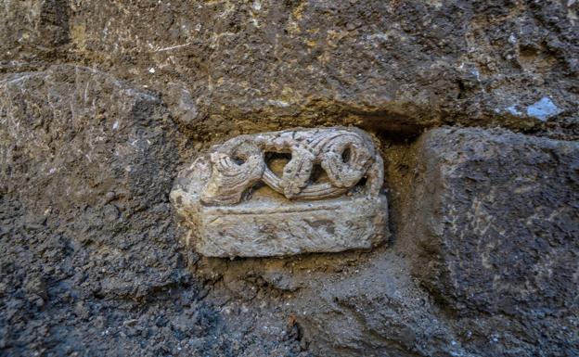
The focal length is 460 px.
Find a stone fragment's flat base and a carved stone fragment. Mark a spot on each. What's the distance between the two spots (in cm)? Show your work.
Stone fragment's flat base: at (291, 227), depth: about 53.4 cm
Carved stone fragment: at (284, 194), depth: about 53.1 cm
Difference across the image: about 4.0 cm
Depth difference = 53.4 - 53.1 = 0.3 cm
Total distance = sqrt(difference across the image^2 + depth difference^2) = sqrt(4.0^2 + 0.3^2) = 4.0 cm
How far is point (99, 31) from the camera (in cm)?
59.7
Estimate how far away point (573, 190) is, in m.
0.47
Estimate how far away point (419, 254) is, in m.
0.53
